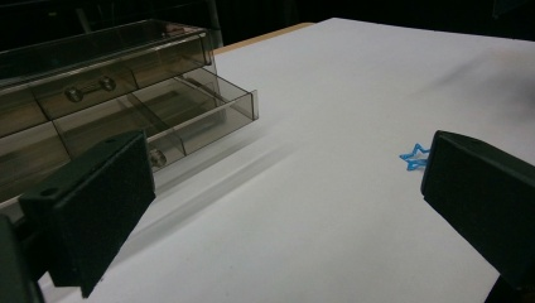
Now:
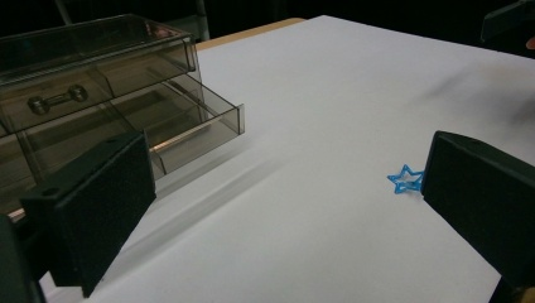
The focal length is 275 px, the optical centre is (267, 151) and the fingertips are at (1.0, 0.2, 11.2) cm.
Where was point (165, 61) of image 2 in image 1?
[183, 56]
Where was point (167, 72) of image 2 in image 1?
[184, 66]
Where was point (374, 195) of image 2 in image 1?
[386, 172]
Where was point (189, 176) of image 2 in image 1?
[208, 161]
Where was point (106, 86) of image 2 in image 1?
[131, 78]
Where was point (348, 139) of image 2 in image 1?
[360, 124]
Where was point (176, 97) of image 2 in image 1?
[191, 91]
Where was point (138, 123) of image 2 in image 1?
[159, 113]
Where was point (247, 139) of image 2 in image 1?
[262, 127]
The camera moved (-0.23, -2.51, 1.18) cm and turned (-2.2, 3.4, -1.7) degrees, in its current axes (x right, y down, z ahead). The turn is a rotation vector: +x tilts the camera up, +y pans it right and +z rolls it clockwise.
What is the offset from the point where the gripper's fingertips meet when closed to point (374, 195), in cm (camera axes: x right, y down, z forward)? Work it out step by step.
Same point in image 1: (386, 172)
Lens distortion: small
With the camera's turn undone = (386, 172) rotated by (2.2, -3.4, 1.7) degrees = (366, 164)
Disparity in y = 164 - 195 = -31 px
Pixels from centre = 164 - 151 = 13 px
Depth = (focal length * move down - pixels from centre * move ahead) / disparity = (275 * (-2.51) - 13 * 1.18) / (-31) = (-690.25 - 15.34) / (-31) = -705.59 / (-31) = 22.8 cm
Right of the camera = (x - centre x) * depth / focal length = (374 - 267) * 22.8 / 275 = 8.9 cm
Down from the camera = (y - centre y) * depth / focal length = (195 - 151) * 22.8 / 275 = 3.6 cm
From the fingertips = (right, down, depth) - fingertips = (8.9, 3.6, 22.8) - (1.0, 0.2, 11.2) = (7.9, 3.4, 11.6) cm
Between the fingers? no
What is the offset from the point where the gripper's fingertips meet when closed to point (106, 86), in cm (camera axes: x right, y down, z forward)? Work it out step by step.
Same point in image 1: (131, 78)
Lens distortion: small
With the camera's turn undone = (131, 78) rotated by (2.2, -3.4, 1.7) degrees = (111, 60)
Disparity in y = 60 - 86 = -26 px
Pixels from centre = 60 - 151 = -91 px
Depth = (focal length * move down - pixels from centre * move ahead) / disparity = (275 * (-2.51) - (-91) * 1.18) / (-26) = (-690.25 - (-107.38)) / (-26) = -582.87 / (-26) = 22.4 cm
Right of the camera: about -13.3 cm
Down from the camera: about -5.4 cm
From the fingertips = (right, down, depth) - fingertips = (-13.3, -5.4, 22.4) - (1.0, 0.2, 11.2) = (-14.3, -5.6, 11.2) cm
Between the fingers? no
